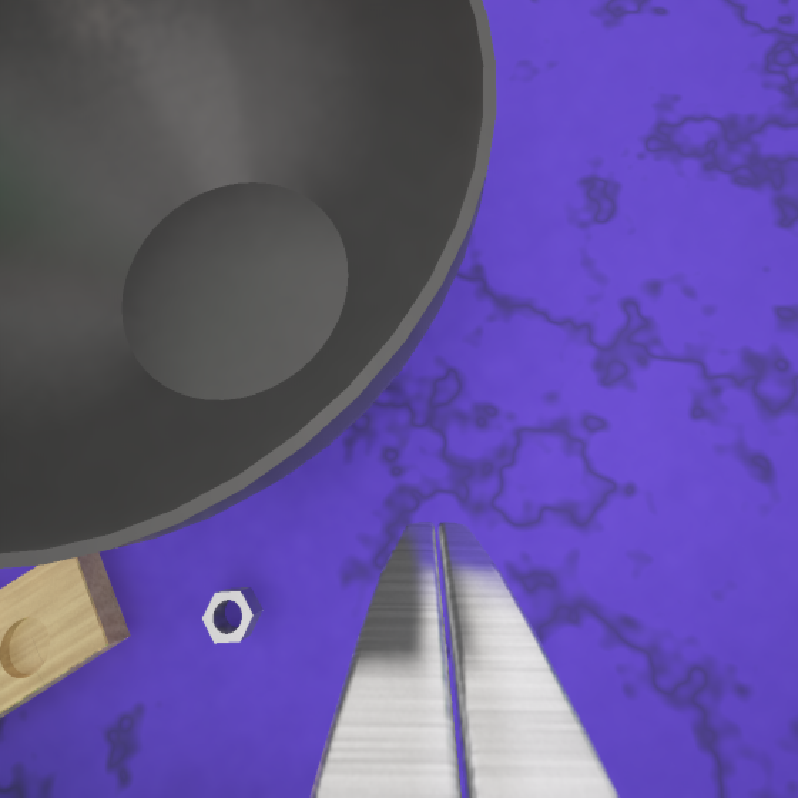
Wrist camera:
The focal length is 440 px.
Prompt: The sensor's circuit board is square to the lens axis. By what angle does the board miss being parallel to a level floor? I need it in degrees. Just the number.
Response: 15

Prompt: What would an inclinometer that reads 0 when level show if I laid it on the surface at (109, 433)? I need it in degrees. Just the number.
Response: 46

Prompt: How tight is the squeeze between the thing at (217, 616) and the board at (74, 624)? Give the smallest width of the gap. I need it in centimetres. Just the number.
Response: 3.3

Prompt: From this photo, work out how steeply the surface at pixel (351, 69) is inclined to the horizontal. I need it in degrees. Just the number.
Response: 59

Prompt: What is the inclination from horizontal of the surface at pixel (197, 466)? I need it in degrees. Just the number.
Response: 53

